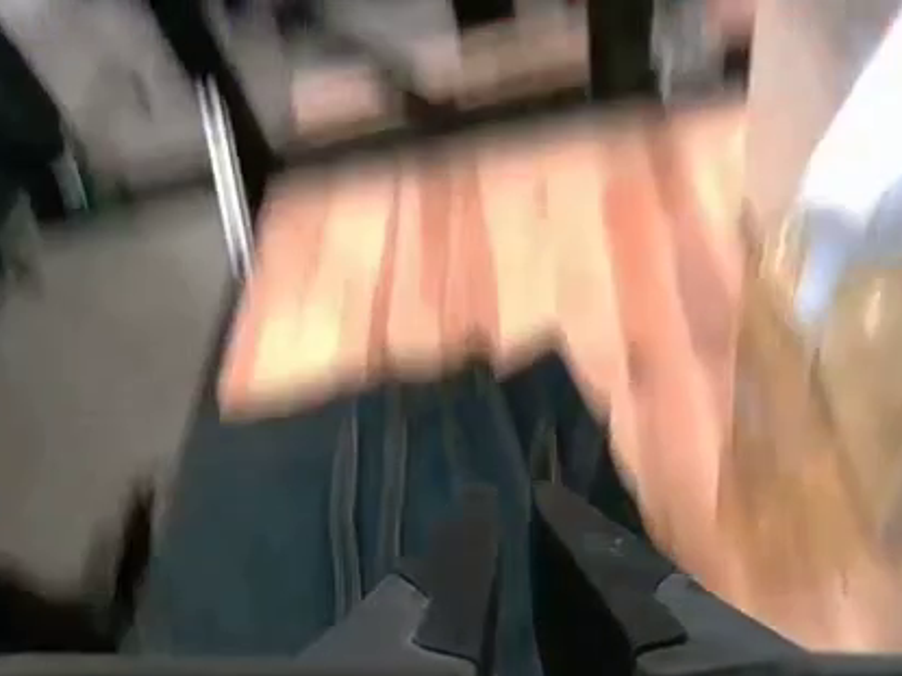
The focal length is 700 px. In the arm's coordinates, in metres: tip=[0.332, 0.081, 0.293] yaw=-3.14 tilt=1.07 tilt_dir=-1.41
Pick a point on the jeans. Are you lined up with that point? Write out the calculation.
Jeans: pixel (320, 490)
Where the gripper would land if it went straight down: below the image
Offset right in the image ≈ -0.157 m
Offset up in the image ≈ 0.176 m
Image right, in the arm's axes = (cos(yaw), sin(yaw)) = (cos(-3.14), sin(-3.14)) = (-1.000, -0.002)
Image up, in the arm's axes = (-sin(yaw), cos(yaw)) = (0.002, -1.000)
Move = offset right × image right + offset up × image up = -0.157 × (-1.000, -0.002) + 0.176 × (0.002, -1.000) = (0.157, -0.176) m
Target = tip + move = (0.332, 0.081) + (0.157, -0.176) = (0.489, -0.095) m
Length of the move = √(0.157² + (-0.176)²) = 0.236 m
Lined up (within 0.02 m)? 0.236 ≥ 0.02, so no
